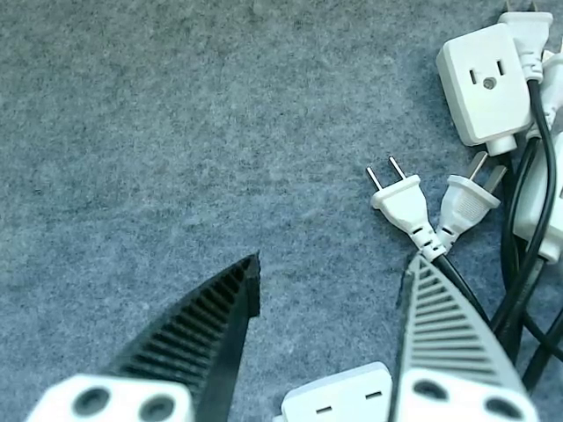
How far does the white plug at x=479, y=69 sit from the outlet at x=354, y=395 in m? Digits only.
0.150

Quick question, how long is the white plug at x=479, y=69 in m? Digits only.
0.055

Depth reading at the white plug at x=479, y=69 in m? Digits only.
0.177

